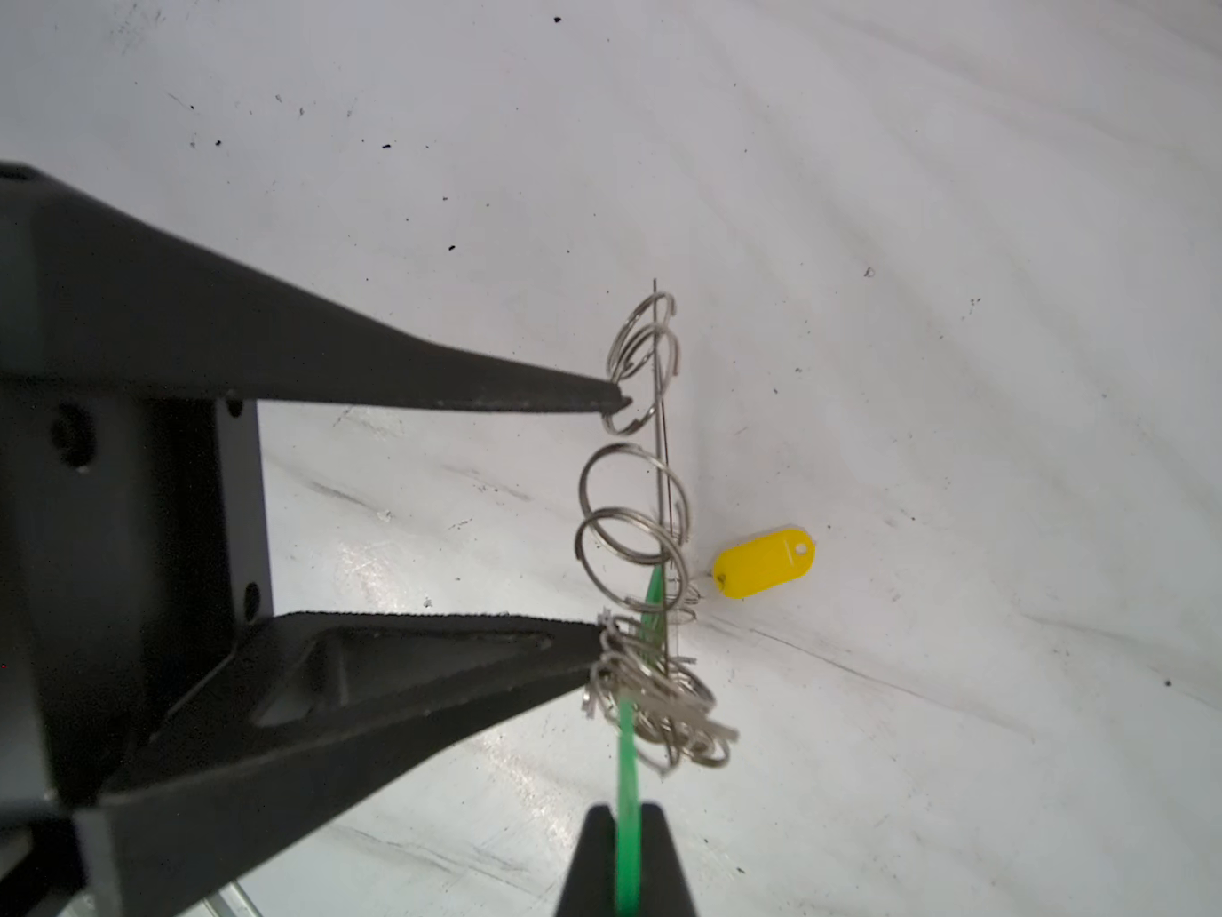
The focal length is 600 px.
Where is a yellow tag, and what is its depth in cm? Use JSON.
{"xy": [774, 557], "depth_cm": 28.1}
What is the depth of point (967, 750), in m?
0.28
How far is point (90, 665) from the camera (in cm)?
7.9
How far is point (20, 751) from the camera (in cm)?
7.1
